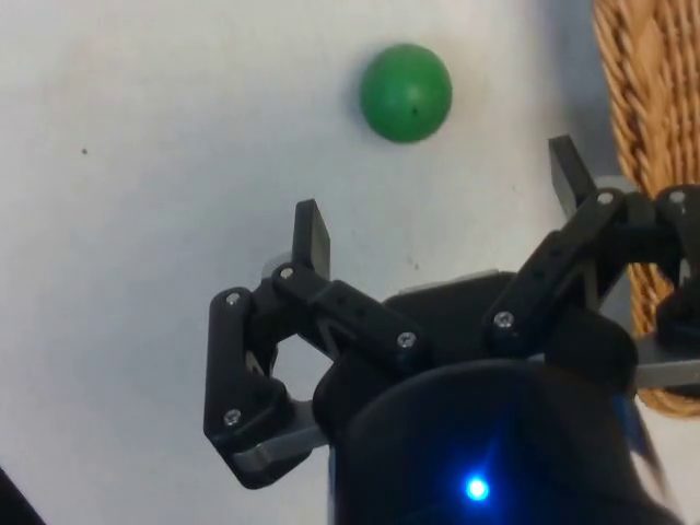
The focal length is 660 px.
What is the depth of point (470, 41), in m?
0.315
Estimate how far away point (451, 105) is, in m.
0.311
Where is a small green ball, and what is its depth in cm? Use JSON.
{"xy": [407, 92], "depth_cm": 29.4}
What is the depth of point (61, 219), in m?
0.375
